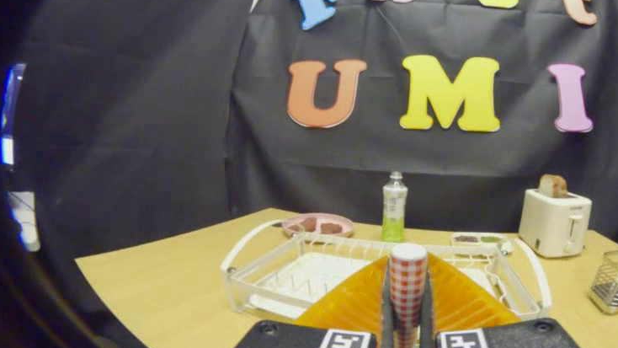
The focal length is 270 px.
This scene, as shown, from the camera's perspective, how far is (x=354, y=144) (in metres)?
0.936

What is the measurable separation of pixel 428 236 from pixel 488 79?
0.645 m

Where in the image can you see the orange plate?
[460, 302]

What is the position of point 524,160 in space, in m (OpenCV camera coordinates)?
(0.691, -0.039, 0.681)

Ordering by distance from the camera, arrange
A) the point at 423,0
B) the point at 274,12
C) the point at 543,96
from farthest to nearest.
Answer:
the point at 274,12
the point at 423,0
the point at 543,96

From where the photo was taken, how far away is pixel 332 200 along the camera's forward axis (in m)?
0.978

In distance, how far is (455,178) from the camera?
0.797 metres

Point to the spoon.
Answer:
(407, 297)

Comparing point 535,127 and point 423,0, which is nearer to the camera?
point 535,127

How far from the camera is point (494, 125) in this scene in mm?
731

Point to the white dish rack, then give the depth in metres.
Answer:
(256,266), 0.379 metres

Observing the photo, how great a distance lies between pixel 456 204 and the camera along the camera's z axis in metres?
0.799

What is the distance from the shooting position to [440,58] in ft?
2.600

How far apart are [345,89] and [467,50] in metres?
0.481

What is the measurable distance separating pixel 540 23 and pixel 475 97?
0.490 m

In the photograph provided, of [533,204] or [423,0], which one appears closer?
[533,204]

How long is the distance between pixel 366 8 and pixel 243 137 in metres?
0.776

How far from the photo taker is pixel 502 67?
69.6cm

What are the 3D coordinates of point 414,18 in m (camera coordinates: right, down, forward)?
(0.350, -0.683, 0.814)

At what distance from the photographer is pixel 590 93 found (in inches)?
20.36
